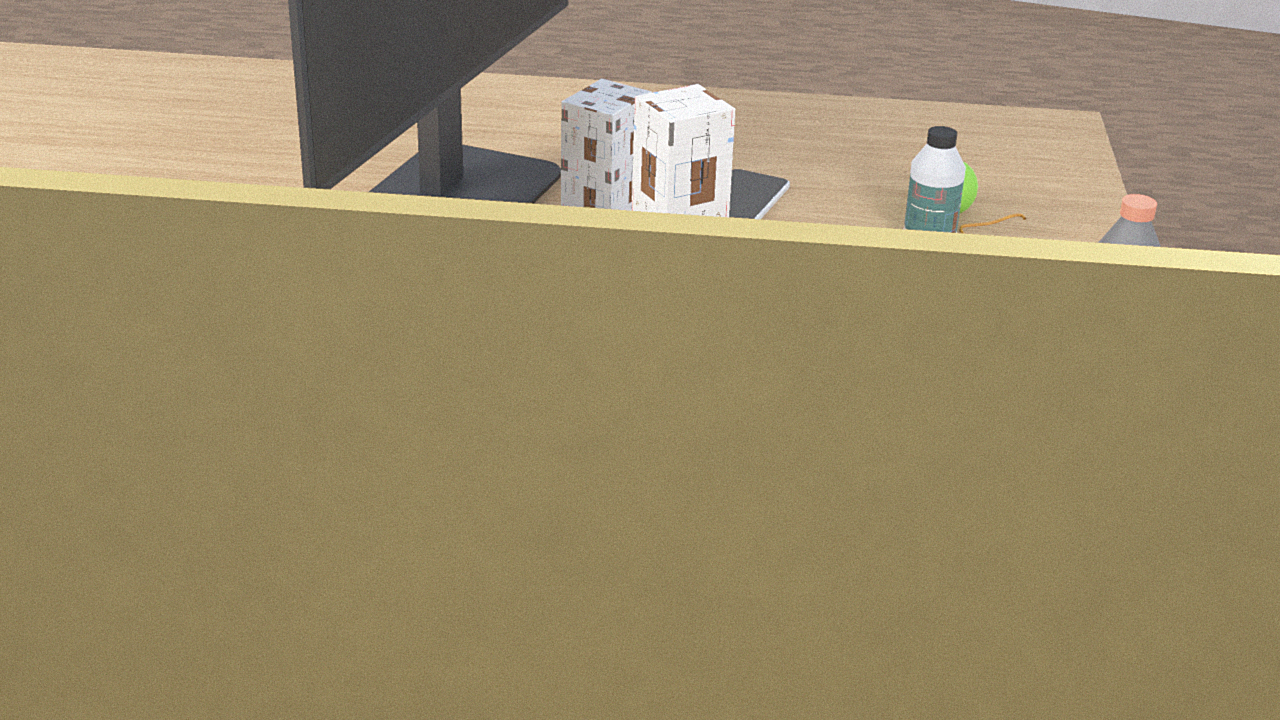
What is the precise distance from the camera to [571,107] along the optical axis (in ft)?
5.765

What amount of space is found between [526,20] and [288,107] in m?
0.335

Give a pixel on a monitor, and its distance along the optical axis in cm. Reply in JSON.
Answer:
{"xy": [405, 83], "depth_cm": 168.2}

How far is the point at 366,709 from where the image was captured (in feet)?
3.152

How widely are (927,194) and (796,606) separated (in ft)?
3.063

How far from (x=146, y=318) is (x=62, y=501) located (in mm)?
132

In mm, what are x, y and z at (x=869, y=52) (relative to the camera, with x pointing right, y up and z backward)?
(546, 732, -4060)

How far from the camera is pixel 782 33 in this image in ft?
13.631

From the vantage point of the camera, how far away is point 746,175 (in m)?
1.910

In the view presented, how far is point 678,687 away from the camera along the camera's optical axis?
3.048ft

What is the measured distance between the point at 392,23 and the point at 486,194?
0.268 meters

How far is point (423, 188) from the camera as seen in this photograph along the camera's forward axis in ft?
6.036

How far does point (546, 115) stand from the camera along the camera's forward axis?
206.1 cm

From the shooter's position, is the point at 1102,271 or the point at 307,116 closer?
the point at 1102,271

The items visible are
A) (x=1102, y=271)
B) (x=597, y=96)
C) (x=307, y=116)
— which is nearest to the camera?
(x=1102, y=271)

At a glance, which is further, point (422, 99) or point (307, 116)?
point (422, 99)

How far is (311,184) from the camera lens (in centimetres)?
155.2

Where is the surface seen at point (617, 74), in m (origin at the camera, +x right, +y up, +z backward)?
(-0.051, 0.652, -3.897)
